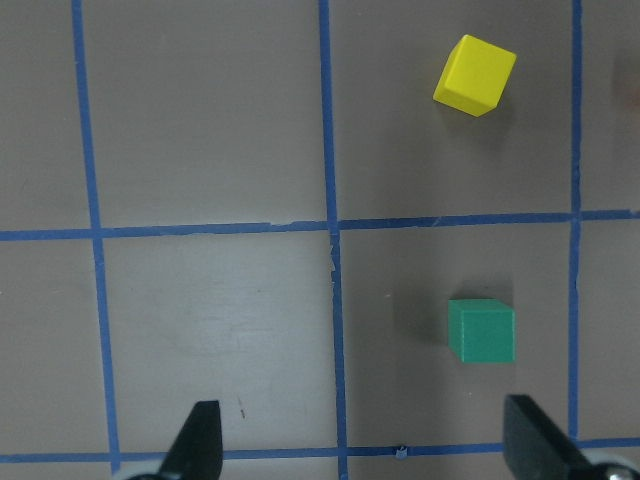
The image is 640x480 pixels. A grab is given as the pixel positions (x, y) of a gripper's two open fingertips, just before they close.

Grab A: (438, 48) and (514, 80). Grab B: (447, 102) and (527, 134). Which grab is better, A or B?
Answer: A

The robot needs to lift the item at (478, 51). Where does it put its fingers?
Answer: [[434, 66], [506, 94]]

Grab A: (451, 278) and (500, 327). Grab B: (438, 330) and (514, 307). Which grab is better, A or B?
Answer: B

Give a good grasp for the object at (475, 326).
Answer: [[432, 333], [521, 322]]

